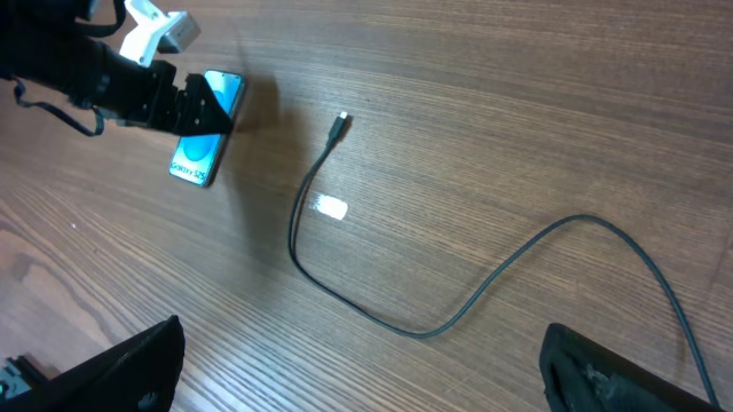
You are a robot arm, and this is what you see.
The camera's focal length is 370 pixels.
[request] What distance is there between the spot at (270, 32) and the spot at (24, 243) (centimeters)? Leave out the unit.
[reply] 51.0
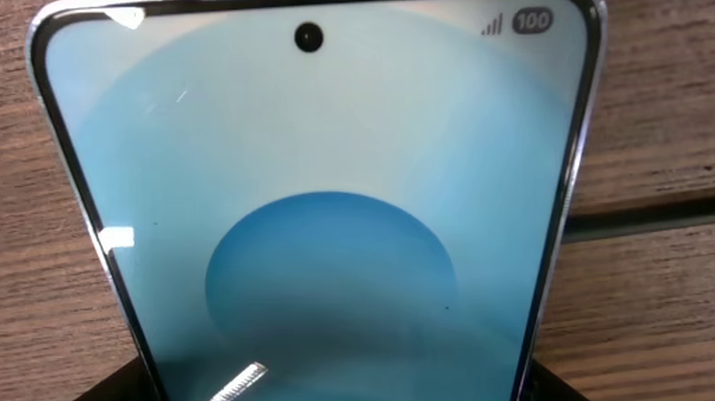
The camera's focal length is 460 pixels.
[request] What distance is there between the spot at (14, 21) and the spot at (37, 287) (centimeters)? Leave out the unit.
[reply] 5.0
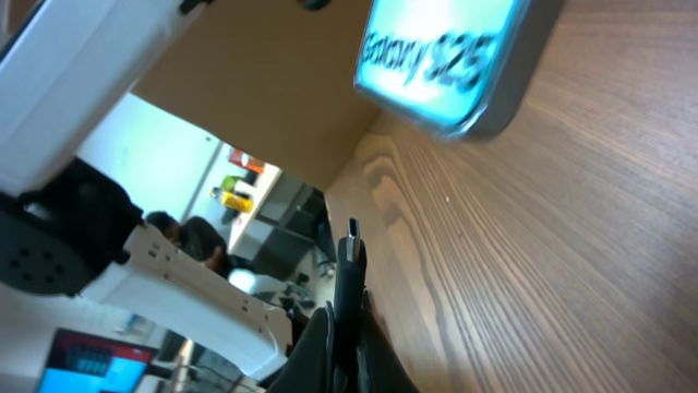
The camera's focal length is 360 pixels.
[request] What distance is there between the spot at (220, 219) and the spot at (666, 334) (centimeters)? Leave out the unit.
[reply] 251.3
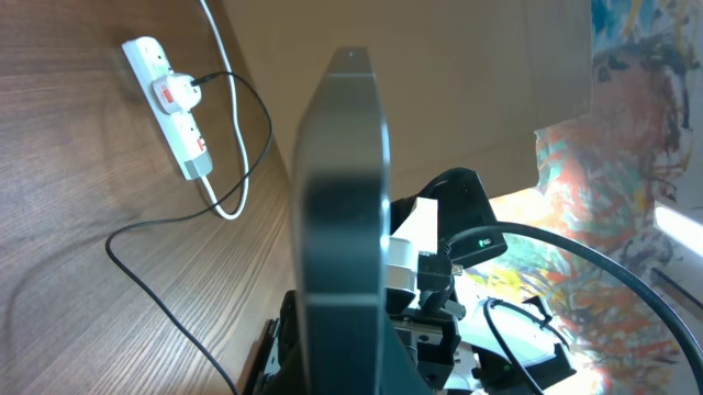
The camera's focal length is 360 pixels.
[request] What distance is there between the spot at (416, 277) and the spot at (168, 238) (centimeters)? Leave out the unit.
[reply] 42.0
